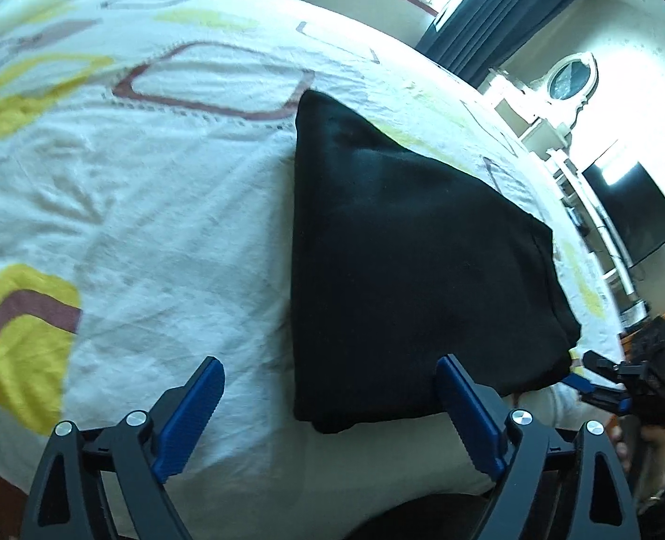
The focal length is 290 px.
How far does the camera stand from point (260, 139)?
0.182m

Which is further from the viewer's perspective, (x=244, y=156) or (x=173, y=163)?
(x=244, y=156)

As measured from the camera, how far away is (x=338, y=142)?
190mm

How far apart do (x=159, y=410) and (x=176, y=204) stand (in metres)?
0.098

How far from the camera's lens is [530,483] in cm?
4.0

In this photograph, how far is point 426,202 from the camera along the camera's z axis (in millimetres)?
184

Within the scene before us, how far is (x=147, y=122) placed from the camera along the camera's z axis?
0.466 ft

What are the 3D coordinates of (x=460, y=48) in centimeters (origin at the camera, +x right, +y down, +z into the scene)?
(132.6, -231.5, 214.6)

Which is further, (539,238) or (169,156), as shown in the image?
(539,238)

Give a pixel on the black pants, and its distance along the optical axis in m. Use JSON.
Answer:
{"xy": [415, 267], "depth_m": 0.149}

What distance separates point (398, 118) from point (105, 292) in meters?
0.379

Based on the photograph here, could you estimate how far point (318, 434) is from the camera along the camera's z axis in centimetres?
11.3

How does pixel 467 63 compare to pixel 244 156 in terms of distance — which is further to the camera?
pixel 467 63

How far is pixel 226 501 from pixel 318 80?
0.383 metres

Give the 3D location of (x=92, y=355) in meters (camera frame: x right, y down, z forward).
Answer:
(-0.089, 0.031, 0.077)

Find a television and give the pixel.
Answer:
(632,220)

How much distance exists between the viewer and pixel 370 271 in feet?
0.446

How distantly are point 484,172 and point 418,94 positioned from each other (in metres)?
0.239

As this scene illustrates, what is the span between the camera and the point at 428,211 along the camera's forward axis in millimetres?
179
